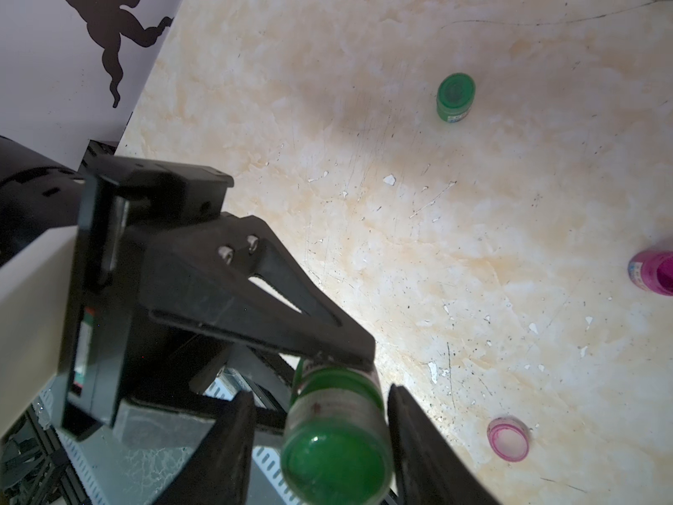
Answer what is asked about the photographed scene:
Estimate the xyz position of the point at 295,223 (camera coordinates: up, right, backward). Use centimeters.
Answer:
(3.7, -5.6, -37.2)

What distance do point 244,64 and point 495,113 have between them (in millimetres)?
333

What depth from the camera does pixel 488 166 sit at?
0.30 metres

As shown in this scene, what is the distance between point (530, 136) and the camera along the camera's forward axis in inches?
11.22

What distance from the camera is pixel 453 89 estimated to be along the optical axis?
0.27 metres

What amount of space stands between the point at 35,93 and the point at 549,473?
0.81 m

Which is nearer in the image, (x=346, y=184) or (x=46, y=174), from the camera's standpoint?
(x=46, y=174)

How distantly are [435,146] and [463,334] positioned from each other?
7.48 inches

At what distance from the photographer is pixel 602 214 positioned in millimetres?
270

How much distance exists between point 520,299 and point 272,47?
415mm

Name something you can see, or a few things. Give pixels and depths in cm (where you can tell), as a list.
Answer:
- open magenta jar [670, 273]
- green cap [455, 90]: 27.4 cm
- green jar [336, 420]: 7.8 cm
- desk [362, 219]: 34.2 cm

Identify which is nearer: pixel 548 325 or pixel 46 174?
pixel 46 174

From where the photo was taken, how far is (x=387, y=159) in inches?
13.04

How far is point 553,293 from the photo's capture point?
28.3cm

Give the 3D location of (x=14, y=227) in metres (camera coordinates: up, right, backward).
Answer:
(0.009, -0.127, -0.103)

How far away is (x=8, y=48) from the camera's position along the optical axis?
358mm

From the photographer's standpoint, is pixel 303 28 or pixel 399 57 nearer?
pixel 399 57

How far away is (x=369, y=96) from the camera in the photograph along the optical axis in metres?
0.34
